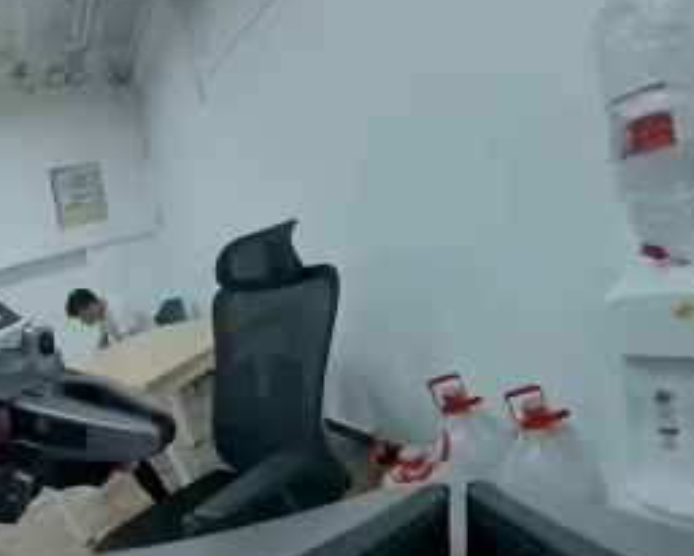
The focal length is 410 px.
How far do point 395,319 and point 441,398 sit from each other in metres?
0.408

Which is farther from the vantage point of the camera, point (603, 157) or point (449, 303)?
point (449, 303)

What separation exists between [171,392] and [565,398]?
117.5cm

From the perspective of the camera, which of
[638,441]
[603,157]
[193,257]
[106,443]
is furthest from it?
[193,257]

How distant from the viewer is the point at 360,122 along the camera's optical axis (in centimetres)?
140.5

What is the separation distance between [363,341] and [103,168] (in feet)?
11.627

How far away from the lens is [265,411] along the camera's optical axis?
1107 mm

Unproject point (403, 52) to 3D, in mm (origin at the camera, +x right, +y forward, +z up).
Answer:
(149, 1171, 700)

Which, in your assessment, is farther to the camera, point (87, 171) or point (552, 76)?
point (87, 171)

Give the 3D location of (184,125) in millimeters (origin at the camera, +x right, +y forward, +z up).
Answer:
(-1193, 2887, 1079)

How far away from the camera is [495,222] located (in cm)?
104.6

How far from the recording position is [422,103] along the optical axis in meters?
1.159

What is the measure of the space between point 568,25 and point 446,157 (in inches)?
19.29

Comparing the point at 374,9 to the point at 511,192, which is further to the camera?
the point at 374,9

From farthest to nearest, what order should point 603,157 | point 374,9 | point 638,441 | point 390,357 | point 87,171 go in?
point 87,171 > point 390,357 > point 374,9 > point 603,157 > point 638,441

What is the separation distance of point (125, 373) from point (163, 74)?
2.712 metres

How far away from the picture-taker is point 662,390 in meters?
0.524

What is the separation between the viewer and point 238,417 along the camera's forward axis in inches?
46.16

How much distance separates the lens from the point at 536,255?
962mm

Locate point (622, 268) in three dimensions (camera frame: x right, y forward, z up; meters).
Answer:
(0.614, 0.779, 0.024)

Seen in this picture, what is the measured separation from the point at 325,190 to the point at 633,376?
4.414 ft

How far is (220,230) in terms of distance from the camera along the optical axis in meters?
2.709

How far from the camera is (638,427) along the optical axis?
57.6cm
